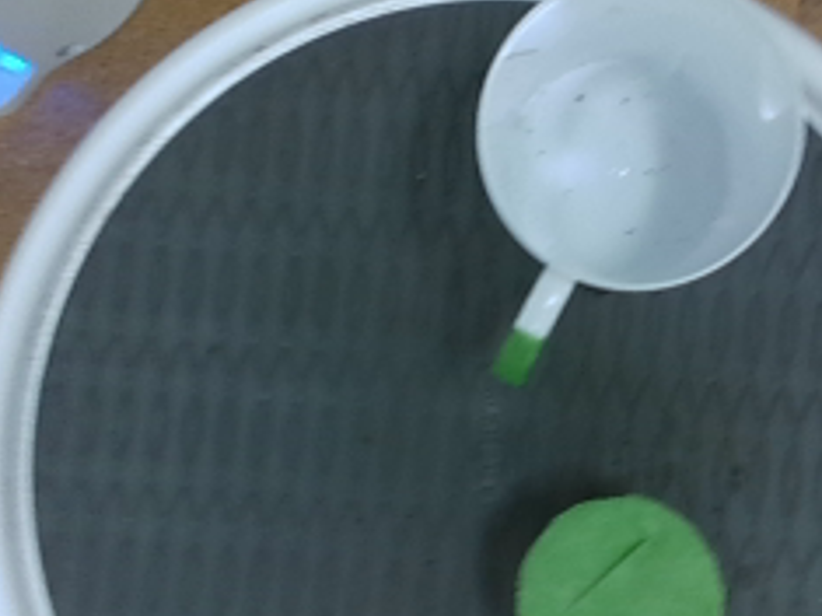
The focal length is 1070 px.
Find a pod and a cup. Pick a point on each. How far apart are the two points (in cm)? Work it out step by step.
Pod: pixel (620, 593), depth ≈ 27.6 cm
Cup: pixel (645, 124), depth ≈ 30.8 cm
Gap across the image ≈ 12.7 cm
Depth gap = 30.8 - 27.6 = 3.2 cm
Distance = √(gap across the image² + depth gap²) = √(12.7² + 3.2²) = 13.1 cm
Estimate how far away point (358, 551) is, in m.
0.32
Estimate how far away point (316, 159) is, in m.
0.32
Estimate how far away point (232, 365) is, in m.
0.32
